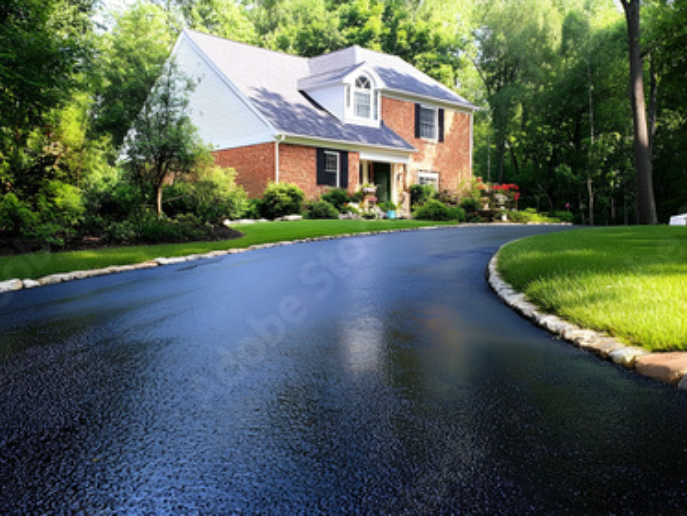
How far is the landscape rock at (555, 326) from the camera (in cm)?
486.3
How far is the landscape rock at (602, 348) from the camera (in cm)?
418.4
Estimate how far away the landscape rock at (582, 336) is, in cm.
445.3
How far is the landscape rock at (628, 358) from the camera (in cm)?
389.8
